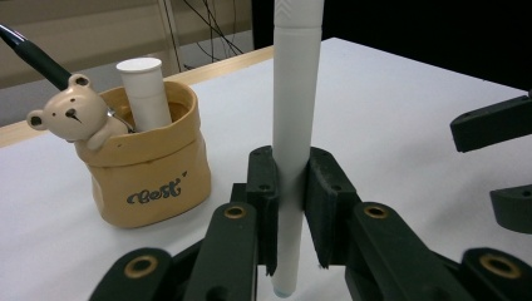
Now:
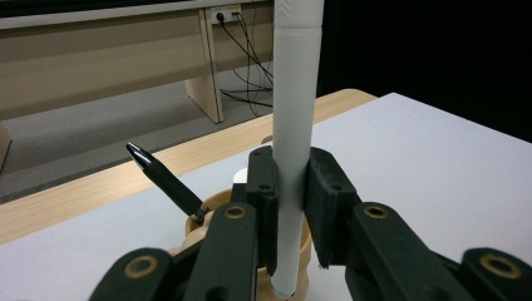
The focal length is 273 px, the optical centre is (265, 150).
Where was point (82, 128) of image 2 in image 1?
hidden
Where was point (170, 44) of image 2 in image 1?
[125, 16]
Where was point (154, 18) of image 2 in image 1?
out of view
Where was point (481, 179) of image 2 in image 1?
[397, 98]
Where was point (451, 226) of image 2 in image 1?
[361, 133]
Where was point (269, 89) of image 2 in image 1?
hidden
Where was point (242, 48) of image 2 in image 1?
[204, 19]
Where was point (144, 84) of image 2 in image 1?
[102, 60]
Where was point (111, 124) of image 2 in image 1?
hidden
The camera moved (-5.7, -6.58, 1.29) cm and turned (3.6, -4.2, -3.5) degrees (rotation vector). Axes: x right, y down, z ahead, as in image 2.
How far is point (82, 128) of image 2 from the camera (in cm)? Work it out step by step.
Same point in image 1: hidden, so can't triangulate
Depth by eye ≈ 186.2 cm
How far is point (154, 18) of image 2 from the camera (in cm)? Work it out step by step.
Same point in image 1: out of view, so can't triangulate
Depth by eye ≈ 133.8 cm
